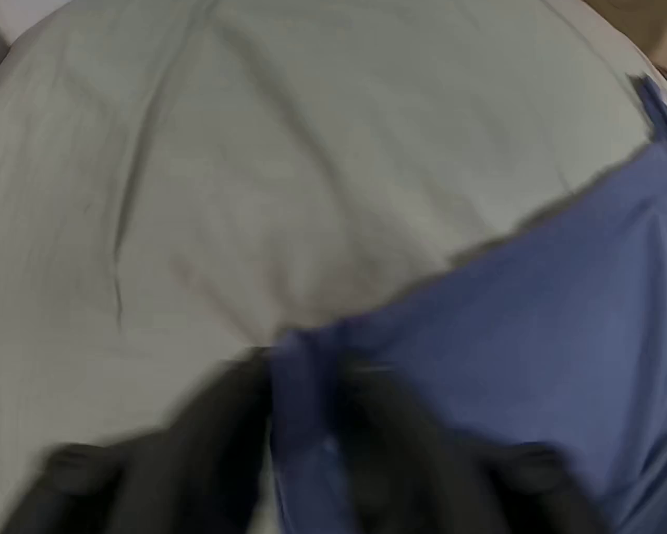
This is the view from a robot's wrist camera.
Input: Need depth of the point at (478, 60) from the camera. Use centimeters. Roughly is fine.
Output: Looks like 17 cm.
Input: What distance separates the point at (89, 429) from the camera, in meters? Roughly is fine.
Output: Estimated at 0.10 m.
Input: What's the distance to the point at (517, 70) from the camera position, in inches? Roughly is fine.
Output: The depth is 7 in.
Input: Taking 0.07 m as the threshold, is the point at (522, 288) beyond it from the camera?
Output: yes
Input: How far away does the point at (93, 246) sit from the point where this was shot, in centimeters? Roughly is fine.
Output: 12 cm.
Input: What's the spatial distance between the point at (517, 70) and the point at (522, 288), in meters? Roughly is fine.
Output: 0.18 m
